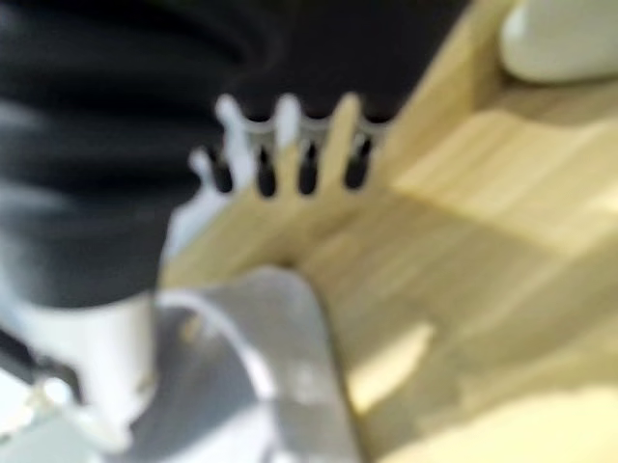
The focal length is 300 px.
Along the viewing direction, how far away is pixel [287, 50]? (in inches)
It's roughly 2.7 inches from the lens.
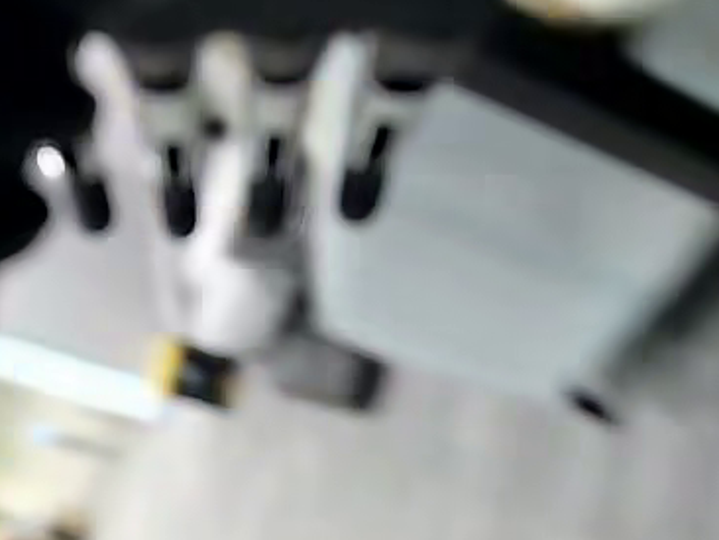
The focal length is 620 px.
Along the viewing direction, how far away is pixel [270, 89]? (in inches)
It's roughly 5.4 inches from the lens.
